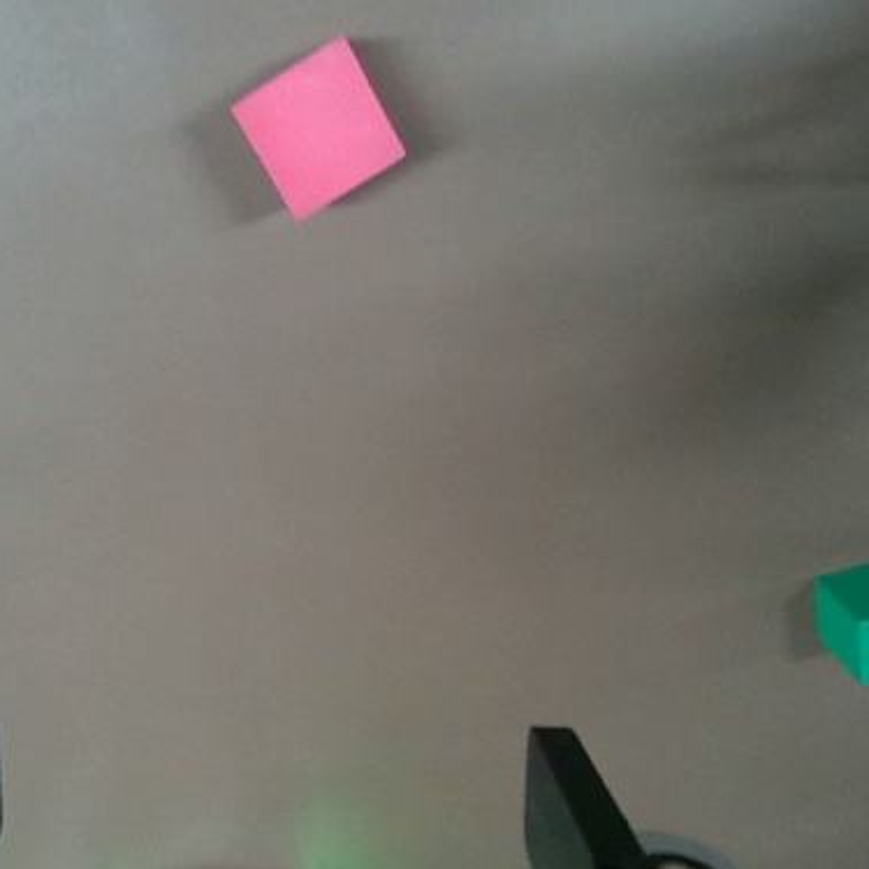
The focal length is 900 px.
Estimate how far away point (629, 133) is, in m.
0.47
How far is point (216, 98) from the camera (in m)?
0.46
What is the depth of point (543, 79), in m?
0.46
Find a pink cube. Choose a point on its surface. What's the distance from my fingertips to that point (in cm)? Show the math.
Where the fingertips would meet: at (263, 775), depth ~ 16.4 cm
Pink cube: at (316, 123), depth ~ 40.5 cm
Ahead = object depth - fingertip depth = 40.5 - 16.4 = 24.1 cm
Right of the fingertips ~ 0.9 cm
Down from the fingertips ~ -20.3 cm
Total distance = sqrt(ahead**2 + right**2 + down**2) = sqrt(24.1**2 + 0.9**2 + (-20.3)**2) = 31.5 cm
